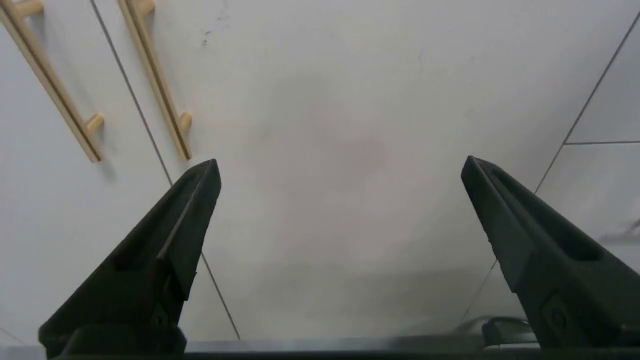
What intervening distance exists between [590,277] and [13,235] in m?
0.48

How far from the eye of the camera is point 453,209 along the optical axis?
34.8 cm

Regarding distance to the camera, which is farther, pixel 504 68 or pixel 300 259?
pixel 300 259

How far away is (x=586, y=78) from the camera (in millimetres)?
248

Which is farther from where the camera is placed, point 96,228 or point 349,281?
point 349,281

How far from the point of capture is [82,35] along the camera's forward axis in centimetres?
21.1

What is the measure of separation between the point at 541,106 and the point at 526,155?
0.05 meters

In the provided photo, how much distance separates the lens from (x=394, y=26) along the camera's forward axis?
0.705ft

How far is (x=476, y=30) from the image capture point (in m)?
0.22

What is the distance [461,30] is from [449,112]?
0.07m

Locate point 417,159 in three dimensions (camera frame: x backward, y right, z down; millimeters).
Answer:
(-296, 90, -21)

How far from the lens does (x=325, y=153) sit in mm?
287

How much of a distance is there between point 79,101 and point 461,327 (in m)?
0.64

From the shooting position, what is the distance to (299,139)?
0.902 feet

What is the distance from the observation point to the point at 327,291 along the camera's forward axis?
463 mm

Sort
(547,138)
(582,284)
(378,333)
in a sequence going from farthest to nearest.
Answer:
(378,333) > (547,138) > (582,284)

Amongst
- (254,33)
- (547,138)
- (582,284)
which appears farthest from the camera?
(547,138)

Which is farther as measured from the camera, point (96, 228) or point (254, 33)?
point (96, 228)

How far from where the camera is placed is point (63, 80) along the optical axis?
0.23 m

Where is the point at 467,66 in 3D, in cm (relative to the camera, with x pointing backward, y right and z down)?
(-23.6, 10.9, -8.5)

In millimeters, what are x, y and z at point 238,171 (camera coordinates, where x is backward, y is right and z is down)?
(-298, -74, -10)

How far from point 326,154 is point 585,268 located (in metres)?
0.23

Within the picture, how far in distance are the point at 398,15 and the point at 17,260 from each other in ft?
1.62
